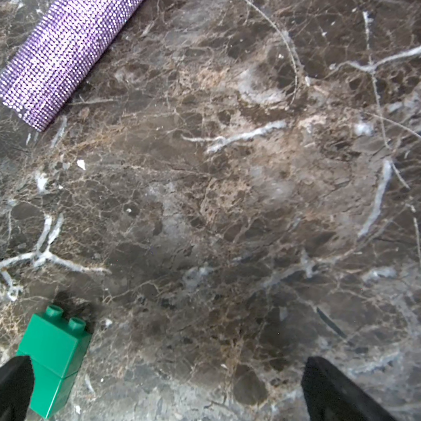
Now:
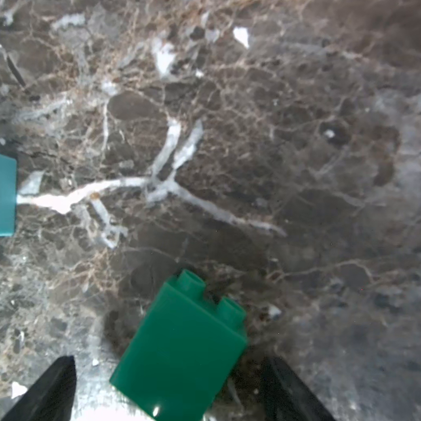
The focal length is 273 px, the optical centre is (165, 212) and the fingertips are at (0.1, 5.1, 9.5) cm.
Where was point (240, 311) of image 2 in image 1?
[81, 324]
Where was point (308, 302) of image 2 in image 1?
[127, 312]
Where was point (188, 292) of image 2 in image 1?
[50, 318]
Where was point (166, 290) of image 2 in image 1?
[34, 319]
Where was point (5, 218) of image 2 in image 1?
out of view
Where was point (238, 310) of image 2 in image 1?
[80, 324]
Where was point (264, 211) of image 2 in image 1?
[99, 260]
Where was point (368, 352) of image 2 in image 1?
[161, 337]
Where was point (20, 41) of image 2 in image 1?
out of view
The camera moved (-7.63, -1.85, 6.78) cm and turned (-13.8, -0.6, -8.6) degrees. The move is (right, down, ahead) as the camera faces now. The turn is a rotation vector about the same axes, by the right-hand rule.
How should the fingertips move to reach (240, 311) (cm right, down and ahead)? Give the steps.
Match in image 1: (81, 324)
Lens distortion: small
Without the rotation = (81, 324) rotated by (13.8, 0.6, 8.6) degrees = (79, 240)
Shift in x = 79 - 240 = -161 px
Pixels from centre = 79 - 165 = -86 px
Depth = (focal length * move right - pixels from centre * move ahead) / shift = (273 * (-7.63) - (-86) * 6.78) / (-161) = (-2082.99 - (-583.08)) / (-161) = -1499.91 / (-161) = 9.3 cm
Right of the camera ≈ 2.6 cm
Down from the camera ≈ 3.2 cm
From the fingertips = (right, down, depth) - fingertips = (2.6, 3.2, 9.3) - (0.1, 5.1, 9.5) = (2.5, -1.9, -0.2) cm
Between the fingers? no
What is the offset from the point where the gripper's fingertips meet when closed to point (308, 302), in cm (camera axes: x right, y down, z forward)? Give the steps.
Match in image 1: (127, 312)
Lens distortion: small
Without the rotation = (127, 312) rotated by (13.8, 0.6, 8.6) degrees = (123, 236)
Shift in x = 123 - 308 = -185 px
Pixels from centre = 123 - 165 = -42 px
Depth = (focal length * move right - pixels from centre * move ahead) / shift = (273 * (-7.63) - (-42) * 6.78) / (-185) = (-2082.99 - (-284.76)) / (-185) = -1798.23 / (-185) = 9.7 cm
Right of the camera ≈ 5.1 cm
Down from the camera ≈ 3.0 cm
From the fingertips = (right, down, depth) - fingertips = (5.1, 3.0, 9.7) - (0.1, 5.1, 9.5) = (5.0, -2.1, 0.2) cm
Between the fingers? no
